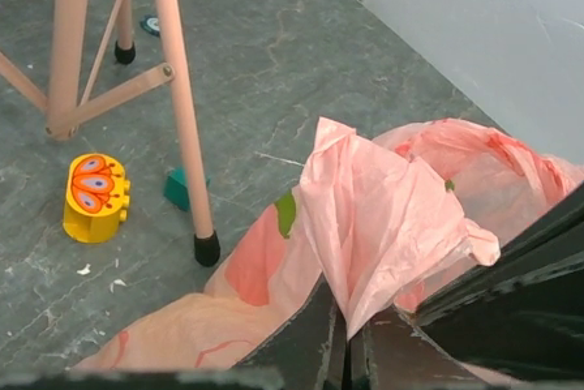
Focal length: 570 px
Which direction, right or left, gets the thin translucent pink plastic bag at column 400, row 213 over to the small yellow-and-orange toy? Left.
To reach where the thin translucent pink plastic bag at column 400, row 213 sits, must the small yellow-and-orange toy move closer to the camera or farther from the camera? Closer.
